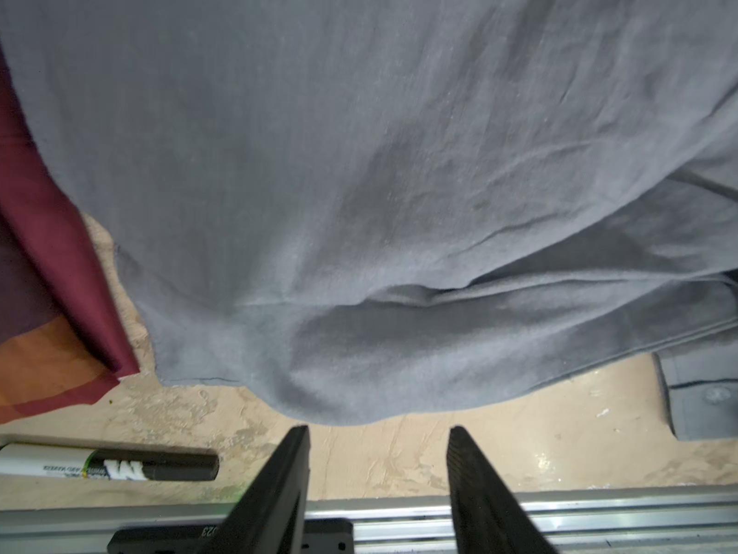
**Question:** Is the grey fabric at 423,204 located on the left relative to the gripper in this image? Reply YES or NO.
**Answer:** NO

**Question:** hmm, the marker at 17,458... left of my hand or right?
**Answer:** left

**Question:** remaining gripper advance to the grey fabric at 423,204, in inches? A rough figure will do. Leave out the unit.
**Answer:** 3

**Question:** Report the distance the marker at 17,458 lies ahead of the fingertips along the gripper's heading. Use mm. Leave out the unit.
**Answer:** 70

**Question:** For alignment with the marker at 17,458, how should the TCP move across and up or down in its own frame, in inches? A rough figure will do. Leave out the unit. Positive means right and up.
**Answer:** -9, -4

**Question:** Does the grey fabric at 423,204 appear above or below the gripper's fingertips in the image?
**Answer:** above

